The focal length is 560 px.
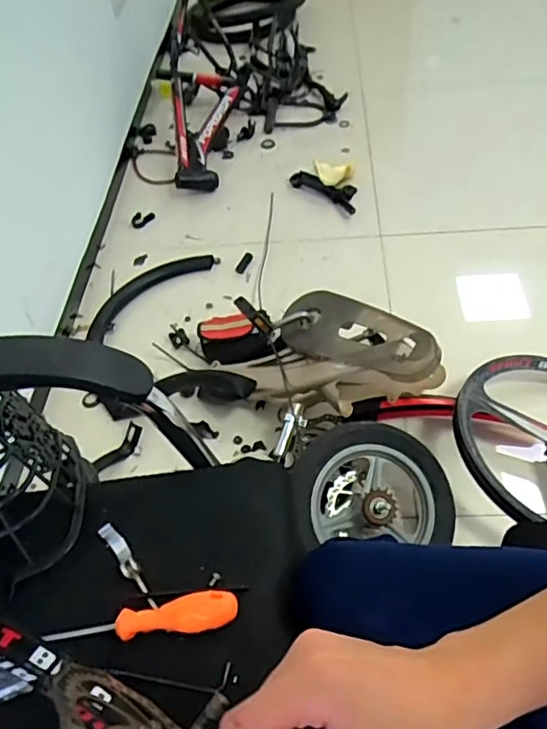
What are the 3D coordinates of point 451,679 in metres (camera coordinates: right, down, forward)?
(0.087, 0.154, 0.267)

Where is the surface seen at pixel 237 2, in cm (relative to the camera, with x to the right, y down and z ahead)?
(-14.7, -150.4, 233.6)

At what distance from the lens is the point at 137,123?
1977 millimetres

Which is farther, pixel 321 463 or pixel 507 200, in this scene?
pixel 507 200

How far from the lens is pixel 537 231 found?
1468 mm

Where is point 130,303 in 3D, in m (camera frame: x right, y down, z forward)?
(-0.353, -0.150, 1.399)

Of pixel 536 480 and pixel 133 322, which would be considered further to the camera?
pixel 133 322

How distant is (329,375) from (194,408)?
0.323m

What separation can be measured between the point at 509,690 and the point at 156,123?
2050 millimetres

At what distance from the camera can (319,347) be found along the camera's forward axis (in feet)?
3.446

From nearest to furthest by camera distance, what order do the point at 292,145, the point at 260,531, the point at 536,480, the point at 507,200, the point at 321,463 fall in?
the point at 260,531 → the point at 321,463 → the point at 536,480 → the point at 507,200 → the point at 292,145

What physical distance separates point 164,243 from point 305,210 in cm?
40.0

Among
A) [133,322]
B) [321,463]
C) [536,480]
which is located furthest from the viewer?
[133,322]

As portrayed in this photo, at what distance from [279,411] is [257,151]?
3.163 ft

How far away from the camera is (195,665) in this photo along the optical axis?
1.587 ft

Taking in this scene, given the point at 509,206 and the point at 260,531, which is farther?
the point at 509,206

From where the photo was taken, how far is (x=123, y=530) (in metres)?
0.567

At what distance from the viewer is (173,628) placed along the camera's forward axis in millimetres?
489

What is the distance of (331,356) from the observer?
1.030 m

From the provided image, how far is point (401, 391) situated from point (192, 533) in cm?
61.1

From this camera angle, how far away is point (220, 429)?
1185mm

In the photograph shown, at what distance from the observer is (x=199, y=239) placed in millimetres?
1536

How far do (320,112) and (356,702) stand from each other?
6.179 ft
